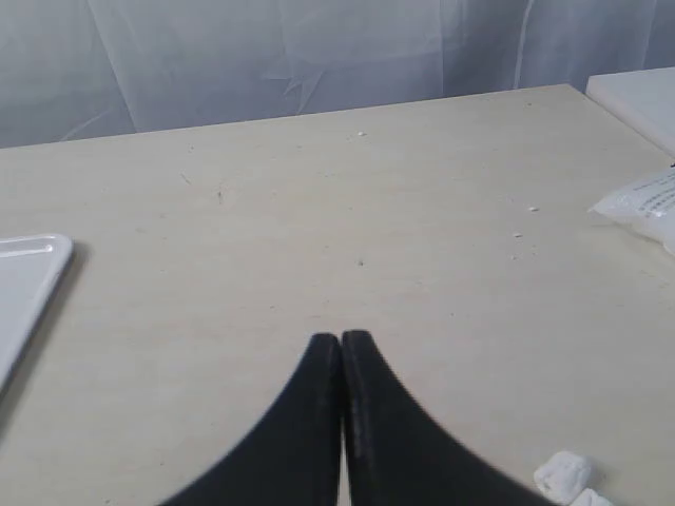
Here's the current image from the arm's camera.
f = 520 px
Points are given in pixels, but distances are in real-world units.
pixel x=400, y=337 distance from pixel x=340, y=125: 34.3 centimeters
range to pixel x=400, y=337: 34.7 centimeters
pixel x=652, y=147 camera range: 51.5 centimeters
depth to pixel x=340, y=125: 62.4 centimeters
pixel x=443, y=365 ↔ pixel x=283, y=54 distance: 53.0 centimeters
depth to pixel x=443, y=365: 32.5 centimeters
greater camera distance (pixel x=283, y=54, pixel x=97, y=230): Pixel x=283, y=54
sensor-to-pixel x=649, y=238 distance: 40.4 centimeters
